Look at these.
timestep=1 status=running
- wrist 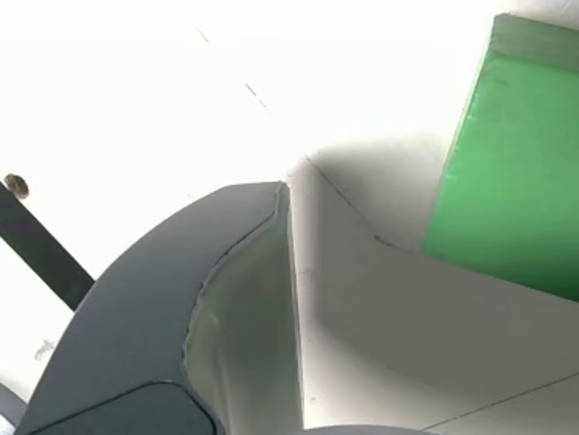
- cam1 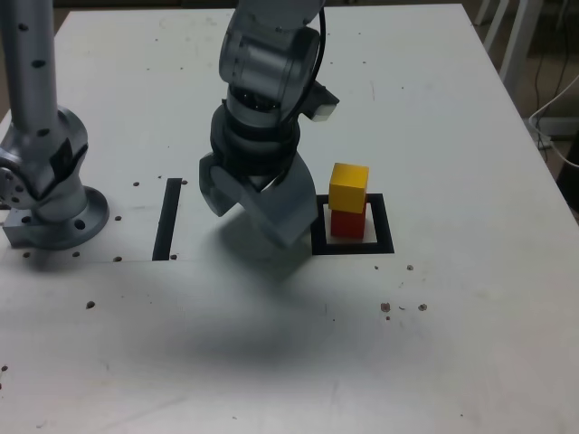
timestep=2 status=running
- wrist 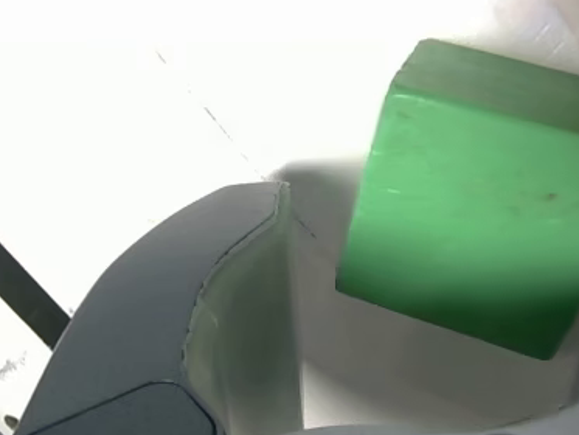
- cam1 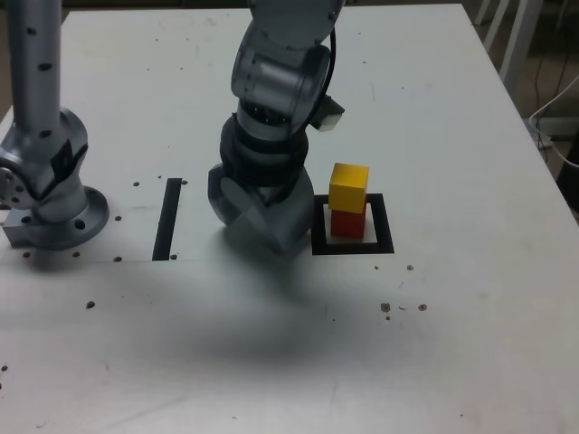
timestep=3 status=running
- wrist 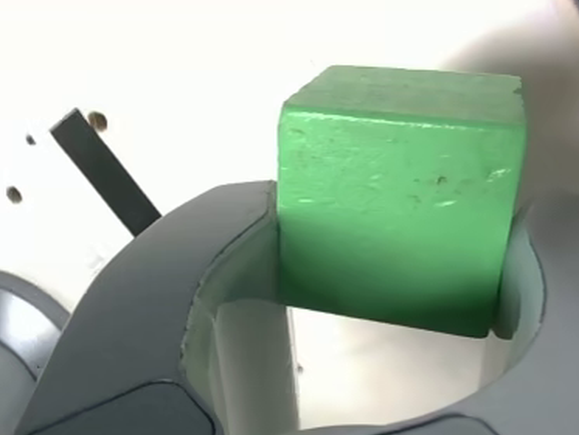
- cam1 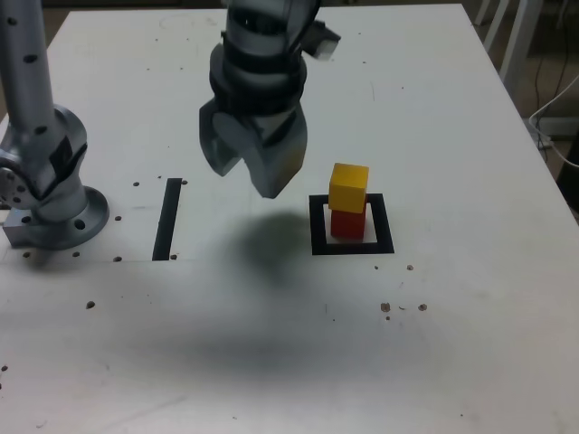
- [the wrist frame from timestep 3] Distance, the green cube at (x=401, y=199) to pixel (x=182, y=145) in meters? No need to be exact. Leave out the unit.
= 0.16
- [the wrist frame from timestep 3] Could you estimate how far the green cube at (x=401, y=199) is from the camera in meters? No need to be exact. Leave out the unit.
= 0.10
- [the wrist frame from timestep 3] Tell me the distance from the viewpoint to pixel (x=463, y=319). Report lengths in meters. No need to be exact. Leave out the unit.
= 0.10
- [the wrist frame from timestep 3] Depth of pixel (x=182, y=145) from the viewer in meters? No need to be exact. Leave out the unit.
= 0.24
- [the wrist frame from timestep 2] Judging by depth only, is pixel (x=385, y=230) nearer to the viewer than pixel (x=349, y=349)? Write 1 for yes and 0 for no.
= 1
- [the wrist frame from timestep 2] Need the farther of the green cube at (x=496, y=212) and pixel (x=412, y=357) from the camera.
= pixel (x=412, y=357)
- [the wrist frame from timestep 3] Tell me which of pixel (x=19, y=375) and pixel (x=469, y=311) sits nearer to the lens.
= pixel (x=469, y=311)
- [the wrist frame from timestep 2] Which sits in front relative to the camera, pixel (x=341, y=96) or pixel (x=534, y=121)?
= pixel (x=534, y=121)
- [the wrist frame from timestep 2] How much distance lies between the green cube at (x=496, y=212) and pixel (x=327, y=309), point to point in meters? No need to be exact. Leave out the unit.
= 0.08
